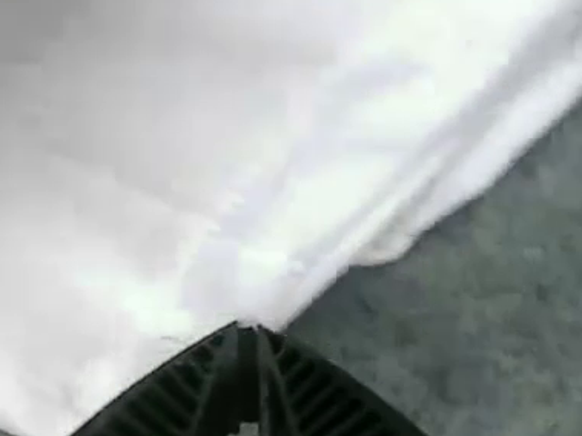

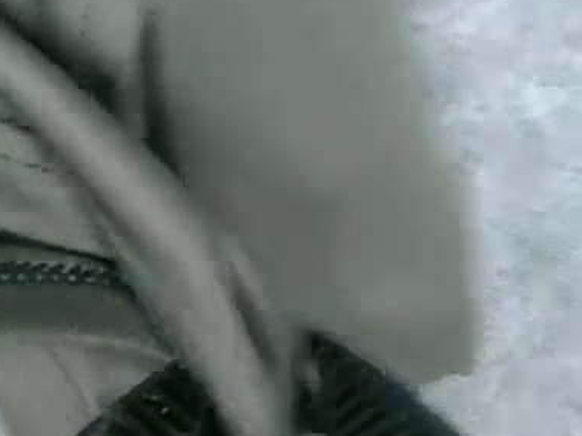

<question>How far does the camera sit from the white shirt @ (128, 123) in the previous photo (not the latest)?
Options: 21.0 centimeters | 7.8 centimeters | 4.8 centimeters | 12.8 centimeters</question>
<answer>12.8 centimeters</answer>
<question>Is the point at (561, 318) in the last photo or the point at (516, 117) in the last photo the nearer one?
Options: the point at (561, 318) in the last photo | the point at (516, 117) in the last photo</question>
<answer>the point at (516, 117) in the last photo</answer>
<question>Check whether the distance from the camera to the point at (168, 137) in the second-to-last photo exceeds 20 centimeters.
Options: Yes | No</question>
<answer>No</answer>
